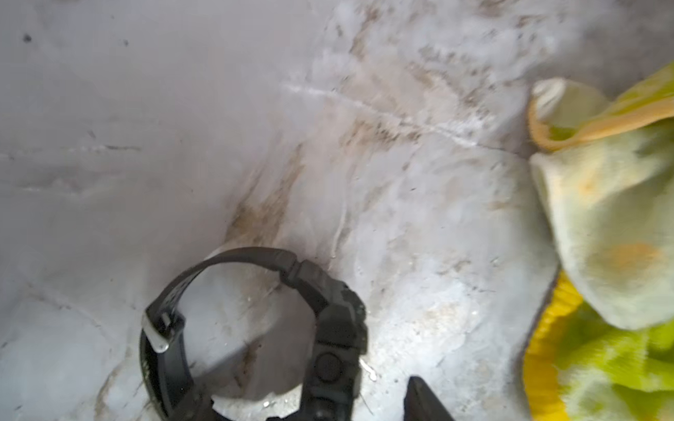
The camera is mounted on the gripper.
Input: Distance from point (x=157, y=58) to point (x=239, y=340)? Give it in centimeters.
Output: About 11.0 centimeters.
Input: How far away does the black watch at (x=328, y=363) sit from the point where this was shot? Give it in centimeters.
Output: Close to 10.1 centimeters.
Input: Assess if point (x=239, y=340) is at a larger distance from the camera than point (x=653, y=357). Write 1 for yes and 0 for no.
Output: 0
Input: Length of the straight line joining the black watch at (x=328, y=363) and point (x=430, y=207)? Give it in centimeters.
Output: Somewhere around 8.2 centimeters.
Input: Of point (x=157, y=58) and point (x=440, y=227), which is a longer way from the camera?
Output: Point (x=440, y=227) is the more distant one.
